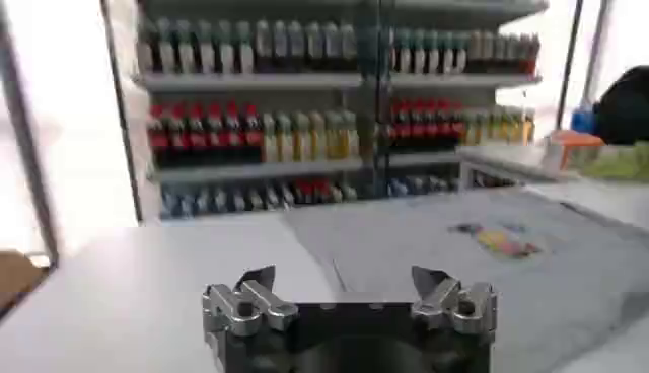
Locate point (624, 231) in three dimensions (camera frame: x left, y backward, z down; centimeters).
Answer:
(-52.5, -58.4, 7.1)

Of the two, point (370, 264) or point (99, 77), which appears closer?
point (370, 264)

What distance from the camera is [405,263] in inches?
19.14

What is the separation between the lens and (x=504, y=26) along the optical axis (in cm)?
207.8

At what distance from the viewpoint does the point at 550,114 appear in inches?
93.62

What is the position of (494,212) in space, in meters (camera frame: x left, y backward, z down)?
(-0.344, -0.678, 0.043)

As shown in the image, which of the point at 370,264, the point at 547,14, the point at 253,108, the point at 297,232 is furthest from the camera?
the point at 547,14

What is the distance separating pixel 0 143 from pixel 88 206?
47.2cm

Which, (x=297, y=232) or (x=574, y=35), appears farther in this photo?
(x=574, y=35)

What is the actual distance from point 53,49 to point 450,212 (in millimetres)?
1921

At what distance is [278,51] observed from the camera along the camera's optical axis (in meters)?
1.340

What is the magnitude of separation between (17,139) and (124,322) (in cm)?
182.8

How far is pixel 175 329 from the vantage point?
0.353 m

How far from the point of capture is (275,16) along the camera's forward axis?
151.4 centimetres

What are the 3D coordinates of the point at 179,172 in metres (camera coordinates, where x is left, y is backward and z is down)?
(0.562, -1.291, -0.070)

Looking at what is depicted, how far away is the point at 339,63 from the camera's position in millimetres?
1442

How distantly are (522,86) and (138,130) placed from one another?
6.245 feet

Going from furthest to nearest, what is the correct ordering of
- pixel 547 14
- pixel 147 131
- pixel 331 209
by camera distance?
pixel 547 14 → pixel 147 131 → pixel 331 209

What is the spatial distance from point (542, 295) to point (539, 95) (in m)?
2.407

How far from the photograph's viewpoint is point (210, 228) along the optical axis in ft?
2.003

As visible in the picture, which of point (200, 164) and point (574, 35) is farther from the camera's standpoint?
point (574, 35)

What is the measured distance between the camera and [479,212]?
67.9 centimetres

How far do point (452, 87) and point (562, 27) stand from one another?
1074 mm
